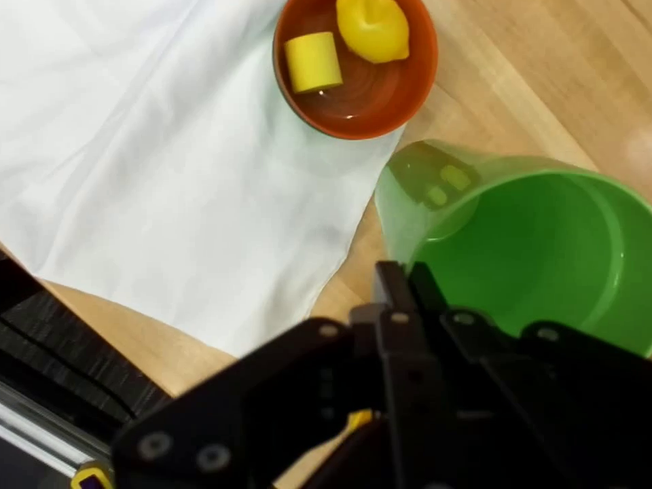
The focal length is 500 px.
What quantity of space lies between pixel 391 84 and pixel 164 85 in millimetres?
185

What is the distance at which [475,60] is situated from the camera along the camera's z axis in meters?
0.436

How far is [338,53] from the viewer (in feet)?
1.323

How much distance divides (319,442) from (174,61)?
359mm

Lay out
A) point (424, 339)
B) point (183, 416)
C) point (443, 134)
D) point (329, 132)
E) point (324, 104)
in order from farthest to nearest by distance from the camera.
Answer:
point (443, 134) > point (324, 104) > point (329, 132) > point (424, 339) > point (183, 416)

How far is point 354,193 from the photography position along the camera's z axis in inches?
17.15

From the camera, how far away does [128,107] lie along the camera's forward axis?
398mm

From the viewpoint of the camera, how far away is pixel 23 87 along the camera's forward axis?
1.275 ft

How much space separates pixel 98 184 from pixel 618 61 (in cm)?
46.9

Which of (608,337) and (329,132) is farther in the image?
(329,132)

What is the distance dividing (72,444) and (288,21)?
380mm

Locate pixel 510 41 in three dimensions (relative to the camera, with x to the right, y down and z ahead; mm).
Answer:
(161, -177, 438)

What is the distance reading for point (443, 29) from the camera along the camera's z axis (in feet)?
1.404

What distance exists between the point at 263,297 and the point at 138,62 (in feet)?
0.717

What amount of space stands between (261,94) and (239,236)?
0.120 meters

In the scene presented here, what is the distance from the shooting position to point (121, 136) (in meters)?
0.400

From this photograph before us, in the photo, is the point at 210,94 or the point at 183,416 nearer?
the point at 183,416

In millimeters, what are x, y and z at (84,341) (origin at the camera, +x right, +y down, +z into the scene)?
(-661, 265, 1351)

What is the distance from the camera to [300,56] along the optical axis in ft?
1.197

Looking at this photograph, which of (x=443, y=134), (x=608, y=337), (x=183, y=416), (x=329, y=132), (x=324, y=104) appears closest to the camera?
(x=183, y=416)

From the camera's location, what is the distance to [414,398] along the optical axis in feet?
0.302

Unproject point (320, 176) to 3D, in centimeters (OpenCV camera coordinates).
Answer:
(-0.5, -5.8, 42.9)
